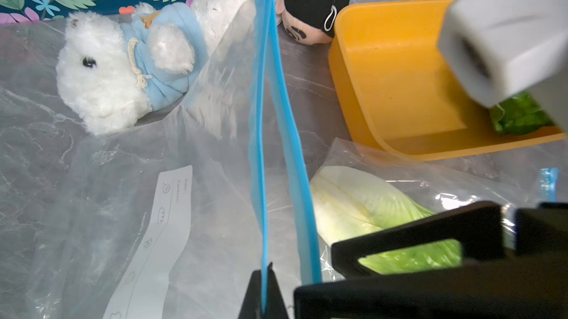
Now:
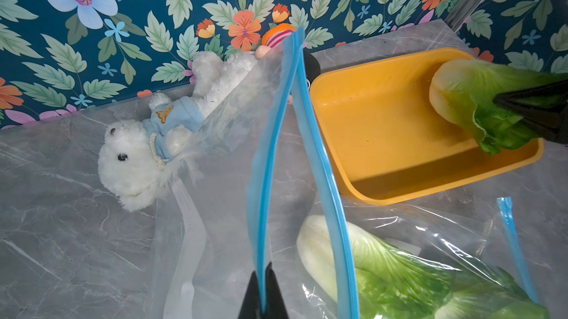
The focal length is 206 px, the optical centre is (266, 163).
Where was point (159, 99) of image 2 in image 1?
[145, 9]
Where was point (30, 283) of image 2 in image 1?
out of view
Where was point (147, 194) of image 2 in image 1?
[119, 117]
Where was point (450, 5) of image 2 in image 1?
out of view
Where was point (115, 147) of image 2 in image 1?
[79, 45]
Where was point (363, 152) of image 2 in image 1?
[385, 109]
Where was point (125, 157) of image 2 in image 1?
[93, 63]
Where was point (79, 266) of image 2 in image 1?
[30, 203]
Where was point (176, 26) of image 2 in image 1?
out of view
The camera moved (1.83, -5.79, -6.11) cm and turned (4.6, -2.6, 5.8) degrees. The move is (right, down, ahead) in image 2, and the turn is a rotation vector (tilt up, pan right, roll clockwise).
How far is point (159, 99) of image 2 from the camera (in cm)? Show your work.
Match in image 1: (145, 9)
Lens distortion: small, but non-square pixels can throw off triangulation
Depth by eye ~ 39.7 cm
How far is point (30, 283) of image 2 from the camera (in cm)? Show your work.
Match in image 1: out of view, so can't triangulate
Depth by eye ~ 32.3 cm
